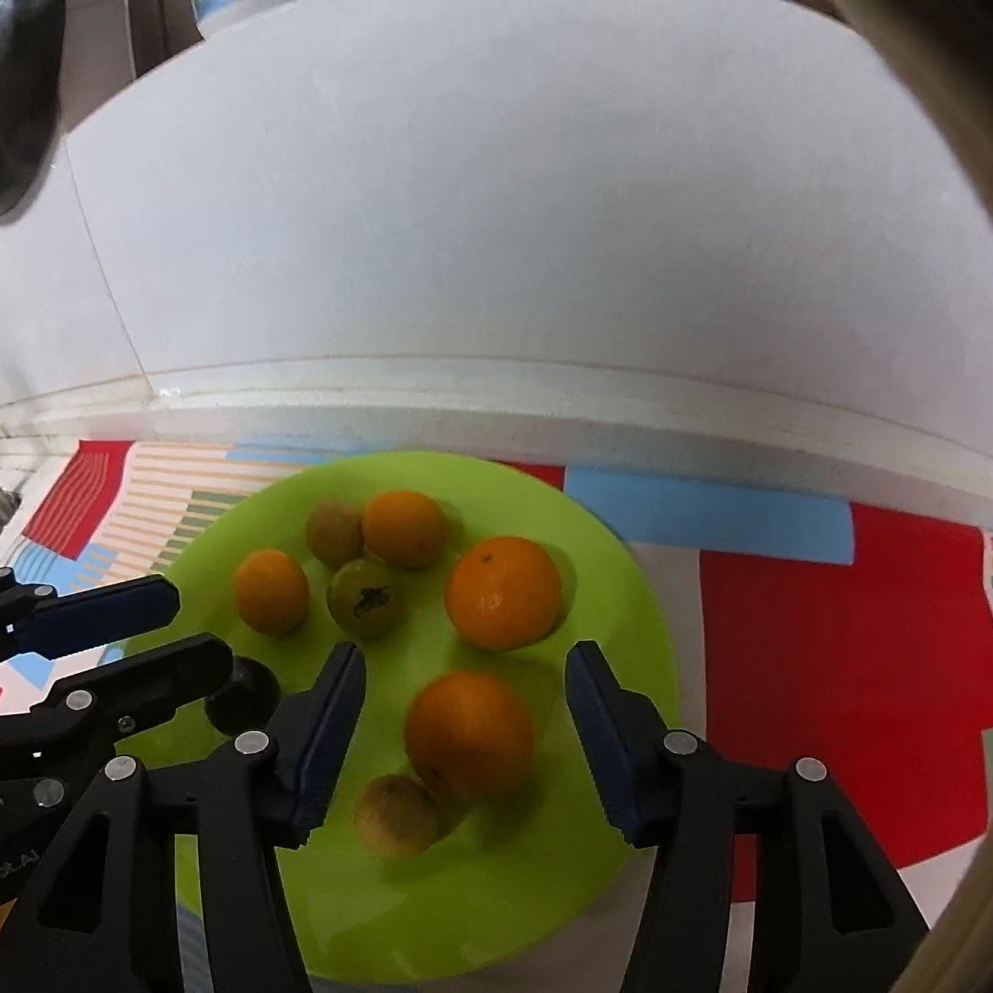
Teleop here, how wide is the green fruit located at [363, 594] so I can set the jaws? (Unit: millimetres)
27 millimeters.
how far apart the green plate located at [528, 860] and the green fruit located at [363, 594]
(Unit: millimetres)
105 millimeters.
